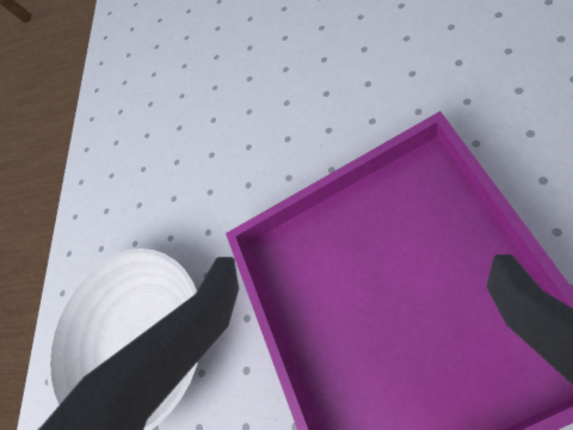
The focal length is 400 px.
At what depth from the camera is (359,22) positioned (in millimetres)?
304

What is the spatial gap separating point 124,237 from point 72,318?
0.07m

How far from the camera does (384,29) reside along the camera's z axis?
0.29 m

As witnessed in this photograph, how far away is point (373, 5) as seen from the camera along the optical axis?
0.30 m

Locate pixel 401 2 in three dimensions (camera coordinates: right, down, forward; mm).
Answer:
(87, -160, 295)

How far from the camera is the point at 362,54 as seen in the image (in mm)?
293

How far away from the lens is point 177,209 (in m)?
0.31

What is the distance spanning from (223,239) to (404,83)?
6.59 inches

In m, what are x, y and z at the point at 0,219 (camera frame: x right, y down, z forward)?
(-1.194, 0.017, 1.794)

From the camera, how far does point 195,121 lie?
33.2 centimetres

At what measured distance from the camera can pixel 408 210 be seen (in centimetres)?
24.0

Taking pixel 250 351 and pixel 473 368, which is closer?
pixel 473 368

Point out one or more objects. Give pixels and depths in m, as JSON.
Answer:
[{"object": "tray", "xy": [402, 295], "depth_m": 0.225}, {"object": "bowl", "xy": [115, 318], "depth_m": 0.293}]

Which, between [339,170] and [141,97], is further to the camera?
[141,97]

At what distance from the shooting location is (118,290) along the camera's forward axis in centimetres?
29.6

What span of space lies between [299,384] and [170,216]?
157 mm

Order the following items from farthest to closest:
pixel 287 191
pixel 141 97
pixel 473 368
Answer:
1. pixel 141 97
2. pixel 287 191
3. pixel 473 368

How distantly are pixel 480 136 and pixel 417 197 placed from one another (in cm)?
5.6
